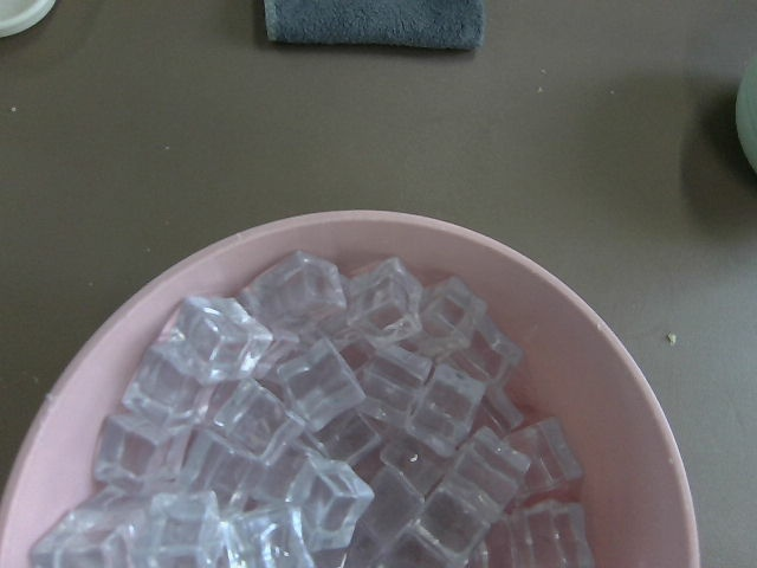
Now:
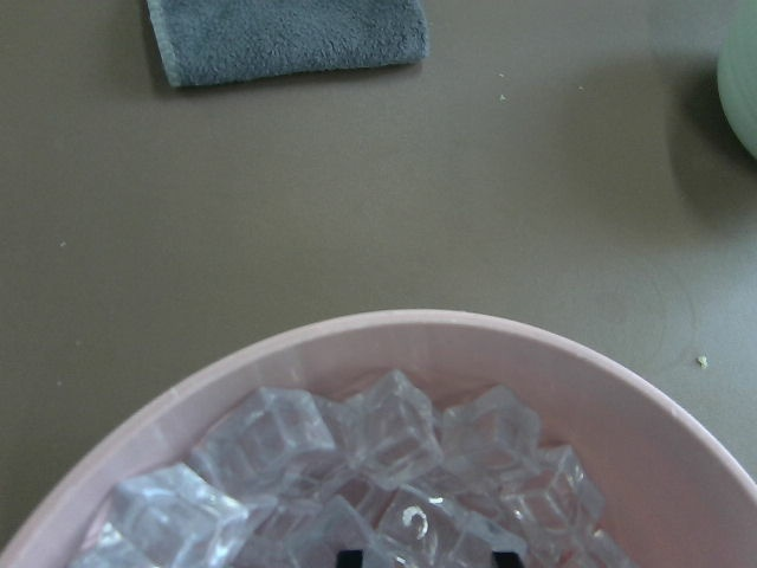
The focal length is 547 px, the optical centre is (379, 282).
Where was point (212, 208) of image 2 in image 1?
[284, 141]
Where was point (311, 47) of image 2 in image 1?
[385, 24]
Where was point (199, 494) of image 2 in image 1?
[242, 320]
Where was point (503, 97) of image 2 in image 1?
[540, 89]
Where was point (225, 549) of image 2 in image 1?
[252, 360]
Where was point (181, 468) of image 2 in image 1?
[233, 300]
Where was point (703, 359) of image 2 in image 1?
[673, 336]
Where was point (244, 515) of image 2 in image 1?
[269, 338]
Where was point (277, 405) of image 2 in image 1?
[308, 268]
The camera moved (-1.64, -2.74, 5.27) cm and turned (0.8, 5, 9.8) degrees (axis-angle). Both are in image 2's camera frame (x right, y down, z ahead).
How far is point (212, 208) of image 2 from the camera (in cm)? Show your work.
Same point in image 1: (284, 141)
Lens distortion: small
Corrected for the turn = (284, 141) rotated by (-0.8, -5, -9.8) degrees = (212, 169)
Disparity in y = 169 - 208 = -39 px
Pixels from centre = 169 - 282 = -113 px
Depth = (focal length × move down - pixels from centre × move ahead) / disparity = (547 × (-2.74) - (-113) × 5.27) / (-39) = (-1498.78 - (-595.51)) / (-39) = -903.27 / (-39) = 23.2 cm
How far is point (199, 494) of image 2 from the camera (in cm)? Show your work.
Same point in image 1: (242, 320)
Lens distortion: small
Corrected for the turn = (242, 320) rotated by (-0.8, -5, -9.8) degrees = (199, 356)
Disparity in y = 356 - 494 = -138 px
Pixels from centre = 356 - 282 = 74 px
Depth = (focal length × move down - pixels from centre × move ahead) / disparity = (547 × (-2.74) - 74 × 5.27) / (-138) = (-1498.78 - 389.98) / (-138) = -1888.76 / (-138) = 13.7 cm
